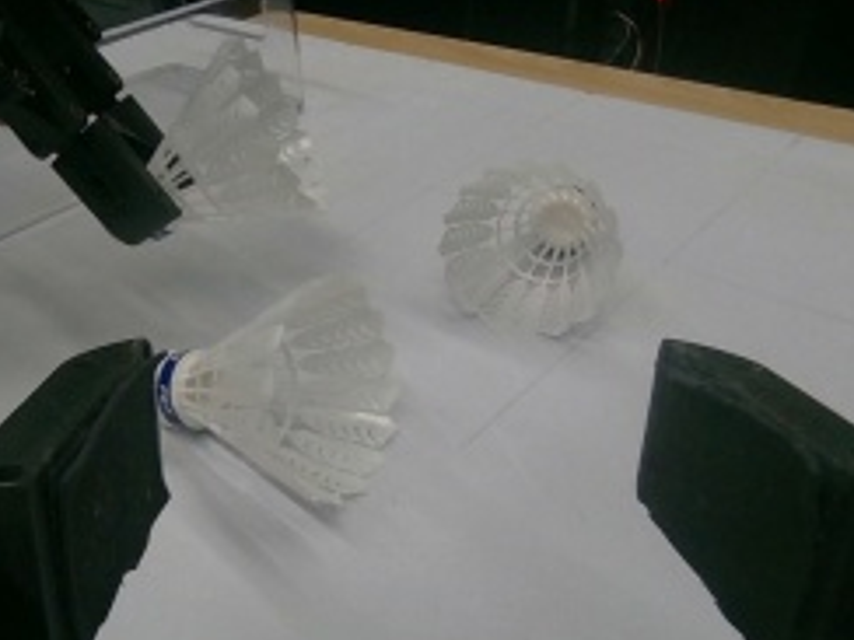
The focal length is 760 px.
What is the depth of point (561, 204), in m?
0.256
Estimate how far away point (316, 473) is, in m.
0.235
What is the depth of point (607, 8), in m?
1.800
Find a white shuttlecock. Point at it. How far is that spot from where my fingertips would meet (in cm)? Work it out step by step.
Where the fingertips would meet: at (396, 395), depth ≈ 11.0 cm
White shuttlecock: at (530, 243), depth ≈ 26.4 cm
Forward = object depth − fingertip depth = 26.4 − 11.0 = 15.4 cm
Right of the fingertips ≈ 6.0 cm
Down from the fingertips ≈ -4.9 cm
Straight-line distance = √(forward² + right² + down²) = √(15.4² + 6.0² + (-4.9)²) = 17.2 cm
